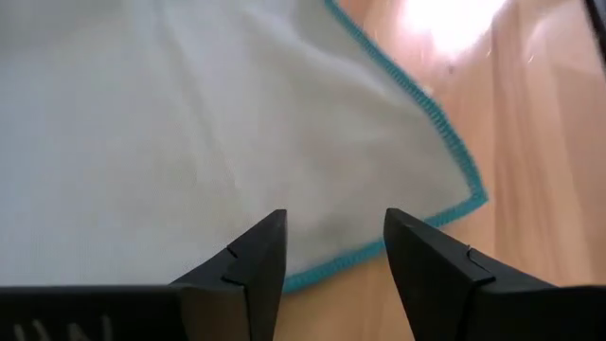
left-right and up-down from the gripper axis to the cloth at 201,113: left 6.1 cm, up 3.2 cm
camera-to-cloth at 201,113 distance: 14.8 cm
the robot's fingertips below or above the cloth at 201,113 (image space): below
